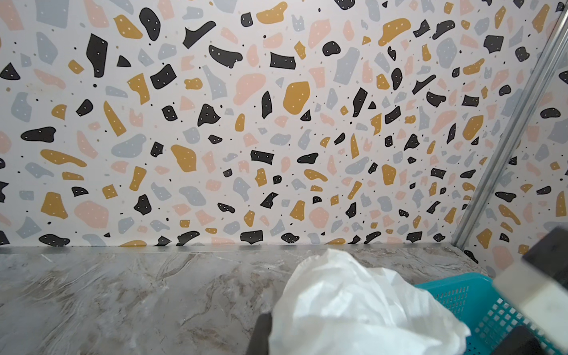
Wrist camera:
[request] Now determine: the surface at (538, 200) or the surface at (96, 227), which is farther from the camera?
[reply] Of the surface at (538, 200) and the surface at (96, 227), the one sitting further away is the surface at (538, 200).
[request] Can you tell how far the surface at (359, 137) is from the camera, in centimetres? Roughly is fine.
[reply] The camera depth at the surface at (359, 137) is 64 centimeters.
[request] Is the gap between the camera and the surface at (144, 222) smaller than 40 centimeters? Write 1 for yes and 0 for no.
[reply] 0
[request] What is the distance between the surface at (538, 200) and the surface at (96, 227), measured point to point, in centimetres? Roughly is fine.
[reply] The surface at (96, 227) lies at a distance from the surface at (538, 200) of about 104 centimeters.
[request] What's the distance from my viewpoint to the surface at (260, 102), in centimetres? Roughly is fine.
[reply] Seen from the camera, the surface at (260, 102) lies at a depth of 54 centimeters.
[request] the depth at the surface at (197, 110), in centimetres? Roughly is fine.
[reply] The range from the camera to the surface at (197, 110) is 51 centimeters.
